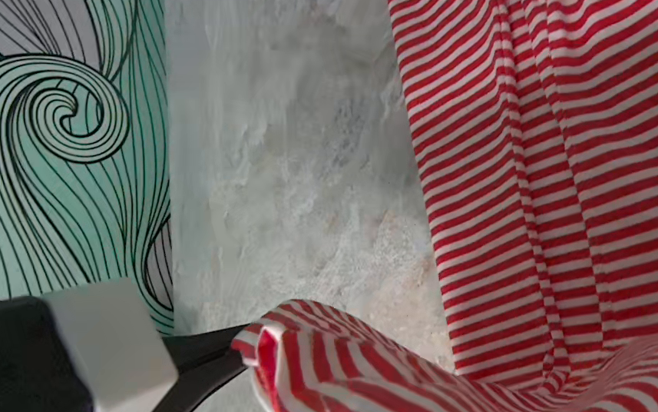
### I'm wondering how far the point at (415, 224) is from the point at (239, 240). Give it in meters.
~0.256 meters

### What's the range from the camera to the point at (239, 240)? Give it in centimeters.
I'd say 57.1 centimeters.

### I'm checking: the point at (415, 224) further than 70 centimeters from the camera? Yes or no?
No

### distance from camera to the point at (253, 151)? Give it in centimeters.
Roughly 54.9 centimeters from the viewpoint.

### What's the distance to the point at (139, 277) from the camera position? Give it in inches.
Its depth is about 29.2 inches.

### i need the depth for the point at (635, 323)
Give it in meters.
Roughly 0.224 meters from the viewpoint.

